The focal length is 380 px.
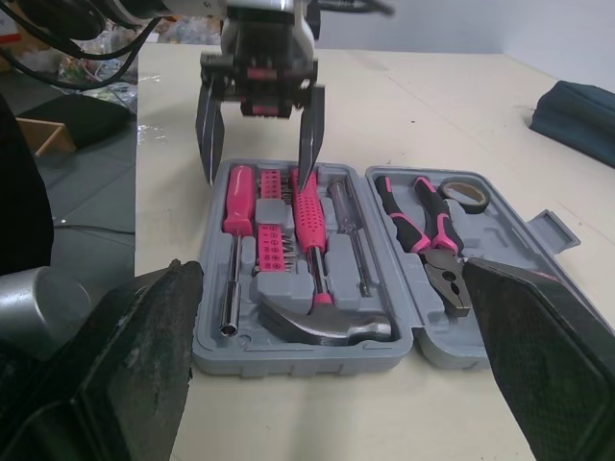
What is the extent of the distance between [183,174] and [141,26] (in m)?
0.124

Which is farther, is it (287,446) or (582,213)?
(582,213)

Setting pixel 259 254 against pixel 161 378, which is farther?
pixel 259 254

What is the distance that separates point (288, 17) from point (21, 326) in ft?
1.027

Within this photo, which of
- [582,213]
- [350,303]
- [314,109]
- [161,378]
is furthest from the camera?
[582,213]

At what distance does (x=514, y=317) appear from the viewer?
0.076 meters

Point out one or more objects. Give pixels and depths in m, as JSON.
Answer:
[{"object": "pliers", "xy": [444, 231], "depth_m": 0.281}, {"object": "tool case", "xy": [287, 364], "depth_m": 0.193}]

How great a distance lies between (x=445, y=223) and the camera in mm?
290

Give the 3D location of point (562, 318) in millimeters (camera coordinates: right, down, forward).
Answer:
(43, 15, 63)

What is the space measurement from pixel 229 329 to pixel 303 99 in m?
0.166

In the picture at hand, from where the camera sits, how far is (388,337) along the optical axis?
0.210 m

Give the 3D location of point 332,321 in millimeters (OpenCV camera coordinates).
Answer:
(14, 51, 212)

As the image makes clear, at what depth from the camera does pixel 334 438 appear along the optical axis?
0.180 meters

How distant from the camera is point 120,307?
0.066 m

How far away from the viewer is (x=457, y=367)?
20.8 centimetres

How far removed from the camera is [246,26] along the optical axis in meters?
0.216

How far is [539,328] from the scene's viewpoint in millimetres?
67

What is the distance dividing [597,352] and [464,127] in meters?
0.505
